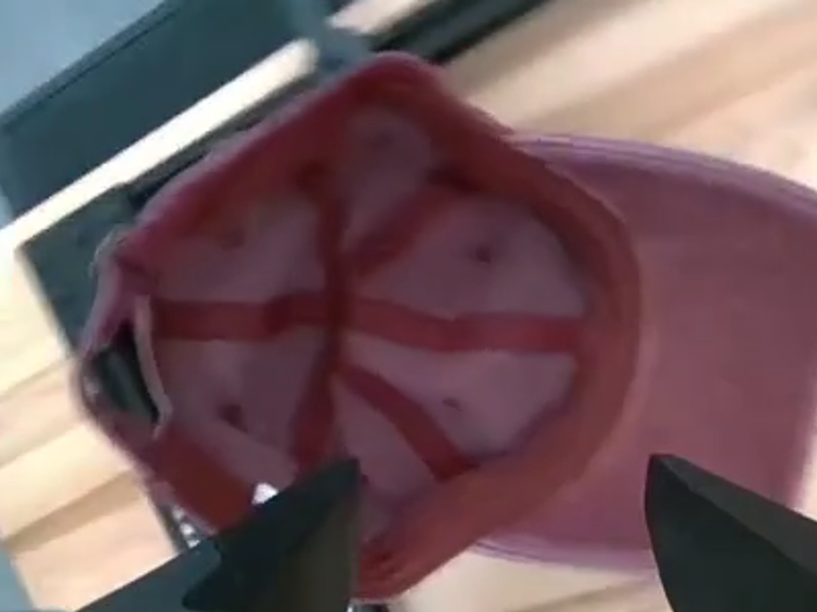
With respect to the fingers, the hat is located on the left.
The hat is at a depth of 286 millimeters.
